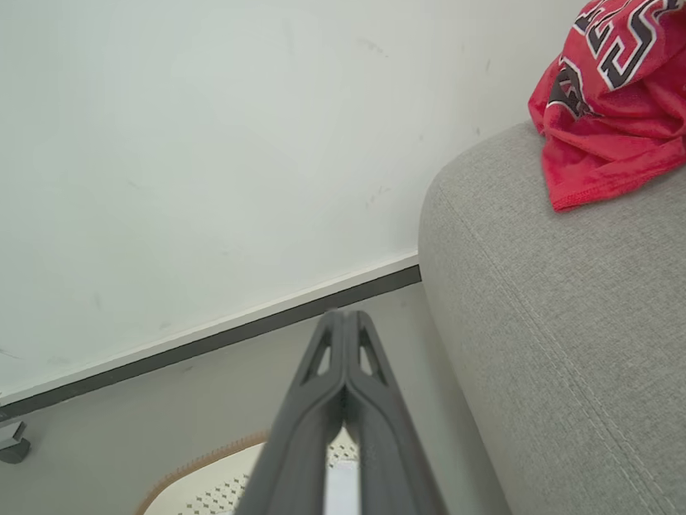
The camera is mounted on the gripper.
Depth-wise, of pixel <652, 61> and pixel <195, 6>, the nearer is pixel <652, 61>.
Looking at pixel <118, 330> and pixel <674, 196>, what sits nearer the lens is pixel <674, 196>.
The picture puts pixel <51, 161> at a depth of 25.4 inches.
